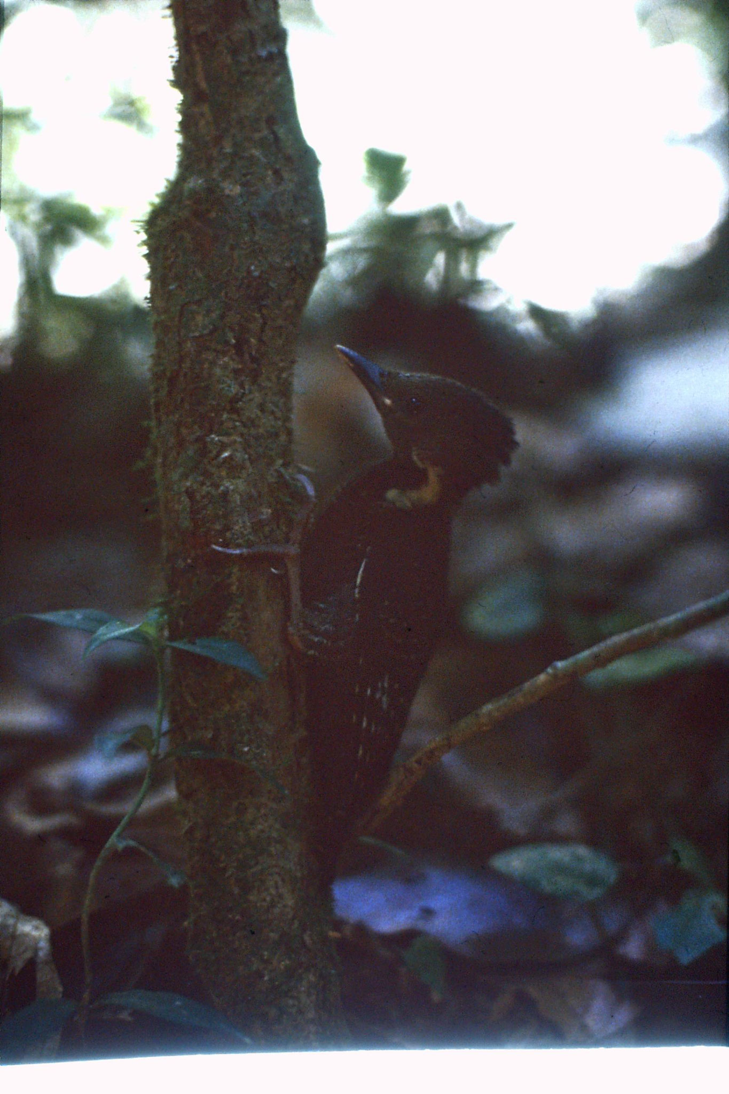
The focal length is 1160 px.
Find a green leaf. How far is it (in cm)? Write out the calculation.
Location: (173, 1010)
Edges: (103, 995), (249, 1037)
Span in the image = sqrt((249 - 103)**2 + (1037 - 995)**2) = 152 px
Actual span ~ 4.8 cm
Distance from the camera = focal length * actual span / span in the image = 1160 * 4.8 / 152 = 36.6 cm
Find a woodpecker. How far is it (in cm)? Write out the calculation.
Location: (386, 582)
Edges: (324, 875), (434, 376)
Span in the image = sqrt((434 - 324)**2 + (875 - 376)**2) = 511 px
Actual span ~ 18.8 cm
Distance from the camera = focal length * actual span / span in the image = 1160 * 18.8 / 511 = 42.7 cm
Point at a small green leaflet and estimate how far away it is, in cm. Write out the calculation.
Location: (223, 653)
Edges: (167, 642), (265, 673)
Span in the image = sqrt((265 - 167)**2 + (673 - 642)**2) = 103 px
Actual span ~ 3.3 cm
Distance from the camera = focal length * actual span / span in the image = 1160 * 3.3 / 103 = 37.2 cm
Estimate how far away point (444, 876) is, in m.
0.443
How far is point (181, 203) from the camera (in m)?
0.394
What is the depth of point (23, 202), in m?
0.455
